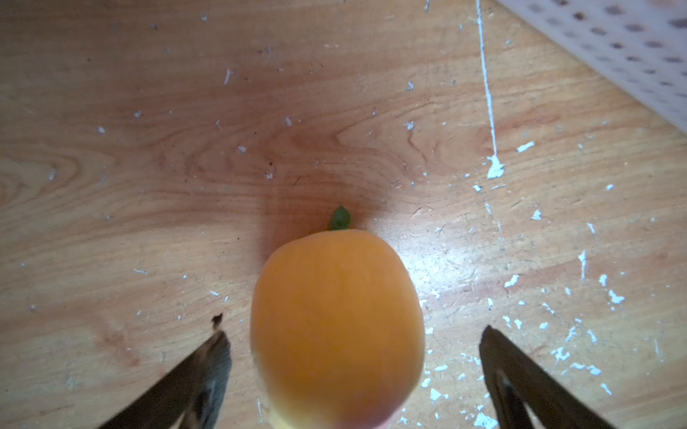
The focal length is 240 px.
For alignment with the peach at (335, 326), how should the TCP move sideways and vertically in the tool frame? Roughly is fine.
0 cm left, 2 cm up.
